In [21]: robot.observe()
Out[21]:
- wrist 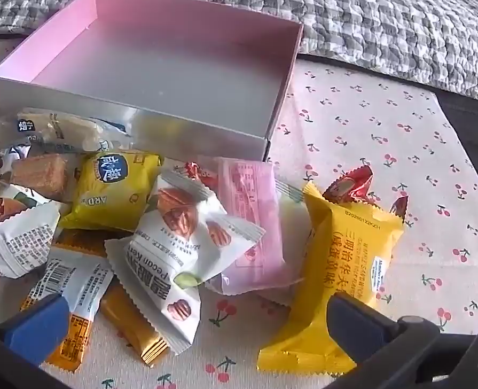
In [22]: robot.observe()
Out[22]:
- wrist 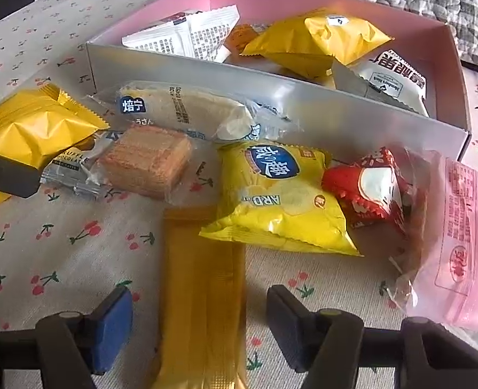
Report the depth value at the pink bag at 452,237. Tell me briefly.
About 146 millimeters from the camera.
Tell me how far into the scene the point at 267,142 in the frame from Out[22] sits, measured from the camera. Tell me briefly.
209 millimeters.
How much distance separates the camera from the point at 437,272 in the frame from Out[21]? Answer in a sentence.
That's 271 millimeters.
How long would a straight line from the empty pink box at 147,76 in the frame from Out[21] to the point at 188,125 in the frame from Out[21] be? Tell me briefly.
129 millimeters or so.
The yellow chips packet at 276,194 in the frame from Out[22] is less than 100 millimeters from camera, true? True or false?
false
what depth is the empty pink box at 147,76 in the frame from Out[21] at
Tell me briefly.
378 millimeters.
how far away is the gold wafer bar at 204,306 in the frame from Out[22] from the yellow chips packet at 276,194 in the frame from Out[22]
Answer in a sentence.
They're about 56 millimeters apart.
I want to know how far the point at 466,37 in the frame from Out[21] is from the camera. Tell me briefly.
Close to 469 millimeters.
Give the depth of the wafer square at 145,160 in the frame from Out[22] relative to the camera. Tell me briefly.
Looks like 199 millimeters.
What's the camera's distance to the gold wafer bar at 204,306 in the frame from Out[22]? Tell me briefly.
147 millimeters, roughly.
